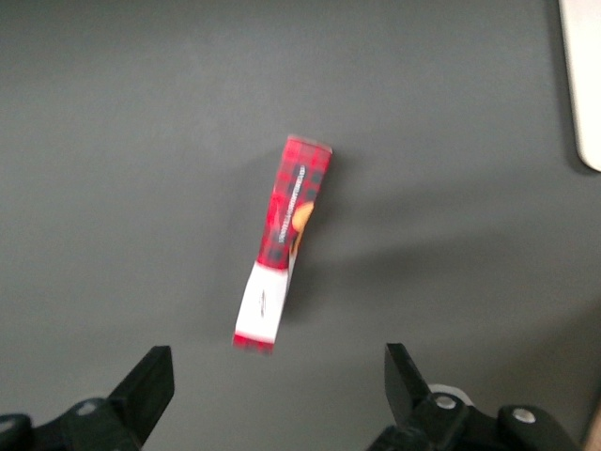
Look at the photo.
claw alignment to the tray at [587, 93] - right: 31.6 cm, up: 15.8 cm
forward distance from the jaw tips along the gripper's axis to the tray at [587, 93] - 25.0 cm
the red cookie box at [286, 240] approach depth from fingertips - 18.6 cm
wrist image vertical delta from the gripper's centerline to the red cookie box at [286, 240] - up: 1.3 cm
